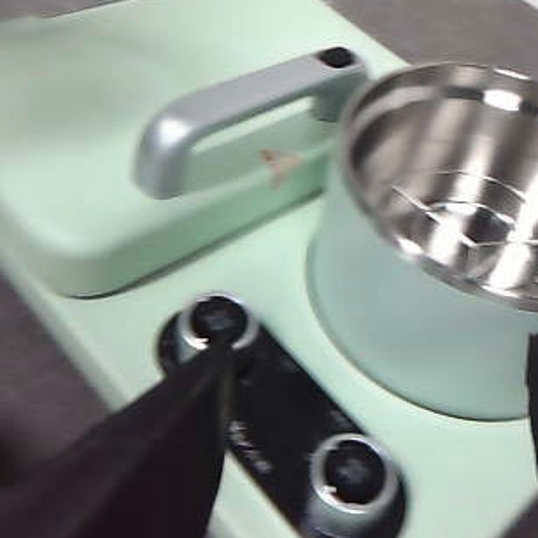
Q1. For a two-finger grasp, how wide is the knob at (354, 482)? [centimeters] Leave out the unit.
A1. 3.3

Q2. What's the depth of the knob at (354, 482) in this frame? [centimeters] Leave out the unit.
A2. 30.4

